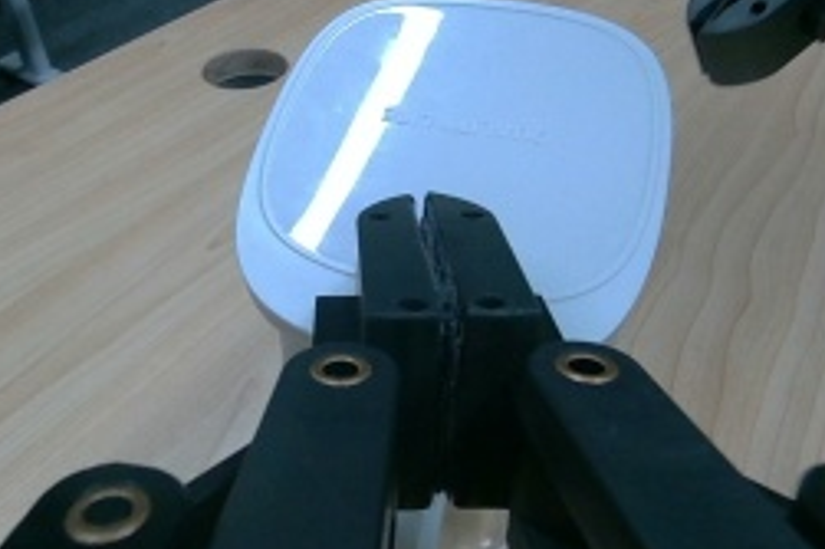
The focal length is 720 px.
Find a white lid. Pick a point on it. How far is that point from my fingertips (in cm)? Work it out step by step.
Where the fingertips would meet: pixel (432, 282), depth ≈ 11.2 cm
White lid: pixel (488, 100), depth ≈ 13.6 cm
Ahead = object depth - fingertip depth = 13.6 - 11.2 = 2.4 cm
Right of the fingertips ≈ 1.3 cm
Down from the fingertips ≈ -3.4 cm
Distance = sqrt(ahead^2 + right^2 + down^2) = sqrt(2.4^2 + 1.3^2 + (-3.4)^2) = 4.4 cm
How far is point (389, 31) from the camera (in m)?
0.150
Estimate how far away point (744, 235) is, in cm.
30.3
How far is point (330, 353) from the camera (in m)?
0.079
